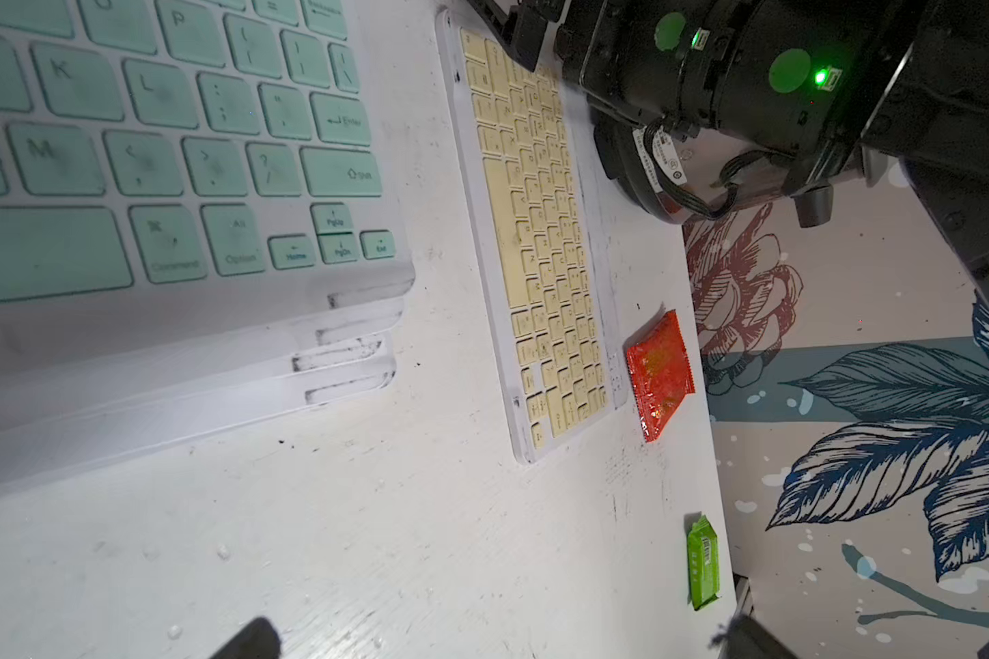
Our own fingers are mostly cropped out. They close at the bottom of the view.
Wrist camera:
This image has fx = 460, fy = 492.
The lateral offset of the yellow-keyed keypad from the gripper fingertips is 2.6 cm to the right.
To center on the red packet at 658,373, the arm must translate right.
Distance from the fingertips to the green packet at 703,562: 44.4 cm.
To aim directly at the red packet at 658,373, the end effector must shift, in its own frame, down.
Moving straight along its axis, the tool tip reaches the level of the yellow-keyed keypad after 25.6 cm.
